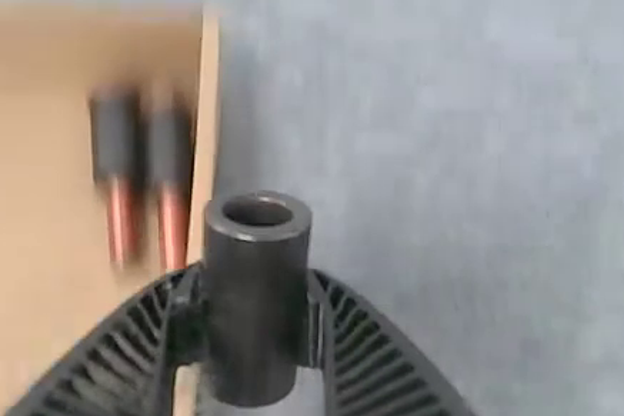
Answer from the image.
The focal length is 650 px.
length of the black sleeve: 41 mm.
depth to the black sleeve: 112 mm.
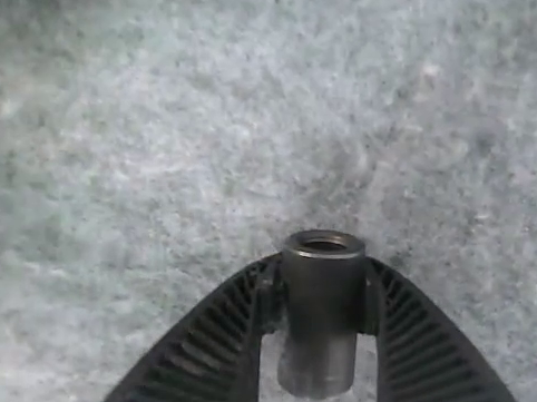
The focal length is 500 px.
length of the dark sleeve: 38 mm.
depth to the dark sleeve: 111 mm.
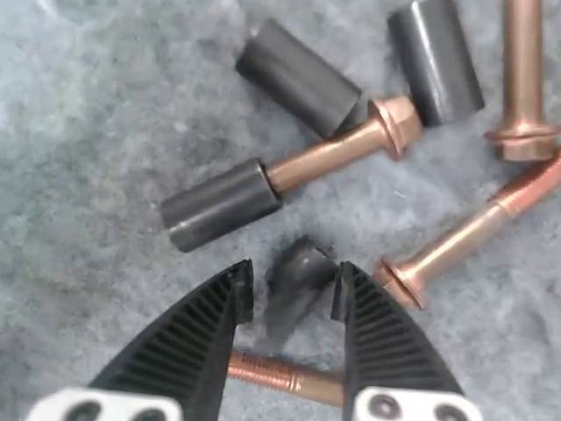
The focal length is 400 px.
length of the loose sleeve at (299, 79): 37 mm.
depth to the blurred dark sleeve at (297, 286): 135 mm.
